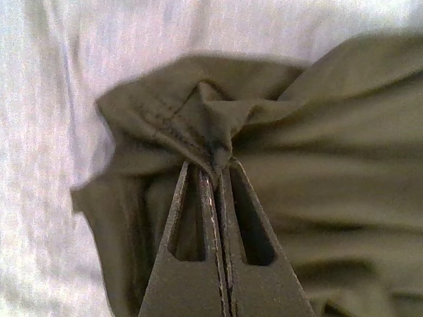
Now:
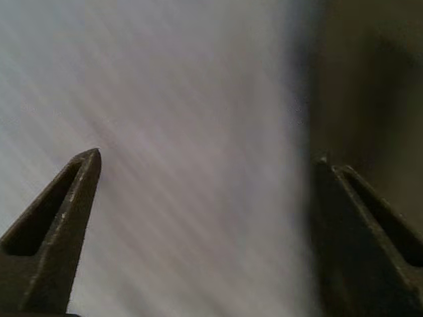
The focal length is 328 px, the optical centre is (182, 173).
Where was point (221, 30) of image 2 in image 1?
[30, 21]
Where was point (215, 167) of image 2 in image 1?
[65, 153]
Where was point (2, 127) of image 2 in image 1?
out of view
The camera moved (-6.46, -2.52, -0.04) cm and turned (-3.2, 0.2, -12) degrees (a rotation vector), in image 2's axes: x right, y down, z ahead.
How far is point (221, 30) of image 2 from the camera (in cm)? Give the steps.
Match in image 1: (30, 21)
Lens distortion: small
With the camera's turn undone = (30, 21) rotated by (3.2, -0.2, 12) degrees = (62, -32)
Disparity in x = 62 − 221 = -159 px
Pixels from centre = 62 − 182 = -120 px
Depth = (focal length × move right − pixels from centre × move ahead) ÷ disparity = (328 × (-6.46) − (-120) × (-0.04)) ÷ (-159) = (-2118.88 − 4.8) ÷ (-159) = -2123.68 ÷ (-159) = 13.4 cm
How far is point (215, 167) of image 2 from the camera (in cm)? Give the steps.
Match in image 1: (65, 153)
Lens distortion: small
With the camera's turn undone = (65, 153) rotated by (3.2, -0.2, 12) degrees = (72, 110)
Disparity in x = 72 − 215 = -143 px
Pixels from centre = 72 − 182 = -110 px
Depth = (focal length × move right − pixels from centre × move ahead) ÷ disparity = (328 × (-6.46) − (-110) × (-0.04)) ÷ (-143) = (-2118.88 − 4.4) ÷ (-143) = -2123.28 ÷ (-143) = 14.8 cm
